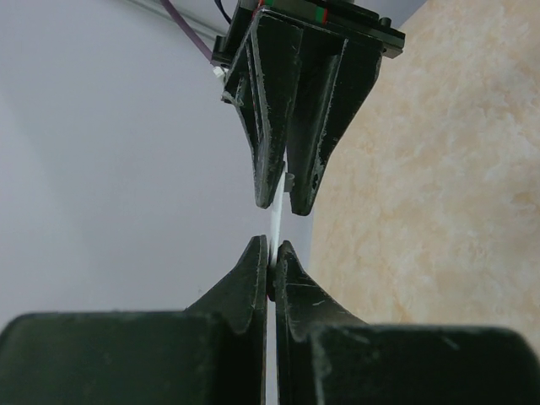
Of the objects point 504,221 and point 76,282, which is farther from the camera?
point 76,282

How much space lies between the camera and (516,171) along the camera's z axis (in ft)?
1.292

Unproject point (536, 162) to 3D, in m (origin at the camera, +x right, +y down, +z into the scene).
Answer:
(0.279, -0.042, 0.378)

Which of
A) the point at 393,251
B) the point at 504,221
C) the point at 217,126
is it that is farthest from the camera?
the point at 217,126

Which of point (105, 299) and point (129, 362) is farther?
point (105, 299)

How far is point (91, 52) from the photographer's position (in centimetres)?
68.4

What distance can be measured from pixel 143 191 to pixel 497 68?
1.877 ft

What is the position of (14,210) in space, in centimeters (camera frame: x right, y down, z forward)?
(-38.6, 1.2, 54.6)

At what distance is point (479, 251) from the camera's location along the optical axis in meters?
0.406

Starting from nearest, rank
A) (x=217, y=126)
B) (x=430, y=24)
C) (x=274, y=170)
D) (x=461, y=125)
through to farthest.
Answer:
(x=274, y=170), (x=461, y=125), (x=430, y=24), (x=217, y=126)

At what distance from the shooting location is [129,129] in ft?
2.214

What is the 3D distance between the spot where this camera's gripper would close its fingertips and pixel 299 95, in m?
0.075

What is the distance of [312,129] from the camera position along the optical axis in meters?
0.161

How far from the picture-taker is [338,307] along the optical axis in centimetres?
8.6

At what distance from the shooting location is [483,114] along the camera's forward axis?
45.7 centimetres

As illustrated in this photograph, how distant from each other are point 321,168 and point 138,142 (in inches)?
23.30

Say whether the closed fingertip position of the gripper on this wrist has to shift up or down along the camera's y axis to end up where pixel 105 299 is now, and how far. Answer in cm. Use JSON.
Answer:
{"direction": "down", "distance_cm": 13.3}

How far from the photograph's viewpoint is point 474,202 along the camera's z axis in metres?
0.431

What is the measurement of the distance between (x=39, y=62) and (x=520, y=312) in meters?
0.785

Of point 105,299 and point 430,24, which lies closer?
point 105,299

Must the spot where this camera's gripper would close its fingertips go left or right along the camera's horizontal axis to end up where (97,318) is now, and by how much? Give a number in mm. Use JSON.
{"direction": "left", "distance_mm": 16}

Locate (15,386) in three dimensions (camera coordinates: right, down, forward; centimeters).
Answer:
(-2.1, 1.5, 2.9)

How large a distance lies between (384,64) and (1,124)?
0.679 meters

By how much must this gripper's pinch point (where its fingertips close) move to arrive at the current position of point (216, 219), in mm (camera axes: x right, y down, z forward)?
(-104, 14, 555)

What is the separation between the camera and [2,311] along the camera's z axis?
19.94 inches

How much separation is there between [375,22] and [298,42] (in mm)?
43

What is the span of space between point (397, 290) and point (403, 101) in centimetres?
31.9
